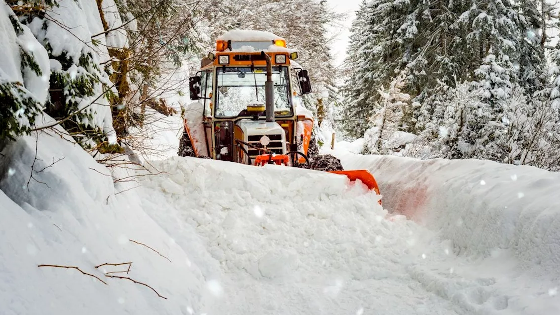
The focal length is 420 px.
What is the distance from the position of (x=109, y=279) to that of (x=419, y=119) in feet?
56.7

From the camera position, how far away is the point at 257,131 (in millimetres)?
6943

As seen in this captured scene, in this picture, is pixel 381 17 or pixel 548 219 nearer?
pixel 548 219

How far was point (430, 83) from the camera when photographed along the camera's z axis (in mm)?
19877

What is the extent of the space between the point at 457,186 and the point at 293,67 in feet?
12.8

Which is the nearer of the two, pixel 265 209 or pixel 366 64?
pixel 265 209

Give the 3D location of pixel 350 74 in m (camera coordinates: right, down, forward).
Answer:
(4.76, -5.62, 28.82)

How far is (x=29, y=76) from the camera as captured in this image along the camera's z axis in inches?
108

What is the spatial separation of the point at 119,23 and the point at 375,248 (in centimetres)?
411

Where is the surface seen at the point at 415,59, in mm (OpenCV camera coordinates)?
(6229, -4477, 19538)

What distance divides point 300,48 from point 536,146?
12157 mm

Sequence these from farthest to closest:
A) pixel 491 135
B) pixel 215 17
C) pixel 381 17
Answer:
pixel 381 17 > pixel 215 17 > pixel 491 135

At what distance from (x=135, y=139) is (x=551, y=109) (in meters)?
7.87

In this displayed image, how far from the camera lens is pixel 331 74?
22759mm

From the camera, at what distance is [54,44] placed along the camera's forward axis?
3.26 m

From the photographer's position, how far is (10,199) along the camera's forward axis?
8.05 feet

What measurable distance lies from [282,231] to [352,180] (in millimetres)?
1648

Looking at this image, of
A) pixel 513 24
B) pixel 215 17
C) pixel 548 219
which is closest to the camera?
pixel 548 219

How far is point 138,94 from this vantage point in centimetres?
543

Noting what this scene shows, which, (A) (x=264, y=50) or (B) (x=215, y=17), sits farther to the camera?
(B) (x=215, y=17)

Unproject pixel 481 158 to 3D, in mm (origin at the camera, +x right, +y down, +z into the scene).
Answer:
(4372, 21, 9292)

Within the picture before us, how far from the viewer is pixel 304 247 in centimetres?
470

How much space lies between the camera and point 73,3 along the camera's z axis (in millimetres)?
3508
